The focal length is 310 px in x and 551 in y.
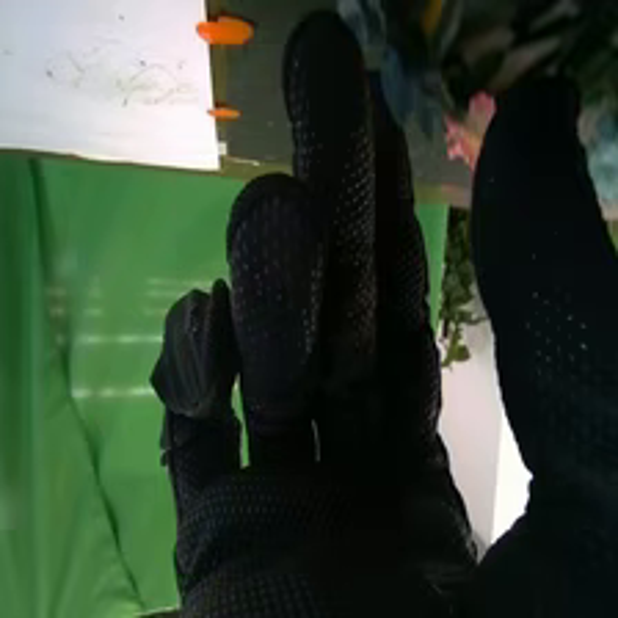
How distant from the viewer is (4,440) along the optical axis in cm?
111.6

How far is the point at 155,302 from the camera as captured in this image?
4.055 ft

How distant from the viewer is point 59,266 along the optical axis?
1.11m

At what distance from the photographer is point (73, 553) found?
1241 millimetres

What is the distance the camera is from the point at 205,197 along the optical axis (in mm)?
1260

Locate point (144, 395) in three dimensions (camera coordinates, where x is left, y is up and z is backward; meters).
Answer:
(0.681, -0.205, -1.264)

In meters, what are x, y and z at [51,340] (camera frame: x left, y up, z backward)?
(0.961, -0.071, -1.137)

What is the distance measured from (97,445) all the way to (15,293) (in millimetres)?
411

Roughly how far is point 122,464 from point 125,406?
5.61 inches

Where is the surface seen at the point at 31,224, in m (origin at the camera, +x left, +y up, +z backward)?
(0.985, 0.162, -1.086)

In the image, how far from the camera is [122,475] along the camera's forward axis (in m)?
1.27

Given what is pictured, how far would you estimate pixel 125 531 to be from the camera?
130.0cm

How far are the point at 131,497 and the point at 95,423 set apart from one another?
229mm

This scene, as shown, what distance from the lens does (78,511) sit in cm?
123.1

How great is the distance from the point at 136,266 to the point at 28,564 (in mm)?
758

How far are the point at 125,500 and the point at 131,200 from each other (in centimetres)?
69.7

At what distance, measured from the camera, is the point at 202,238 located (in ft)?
4.18

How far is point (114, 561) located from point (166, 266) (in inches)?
29.19
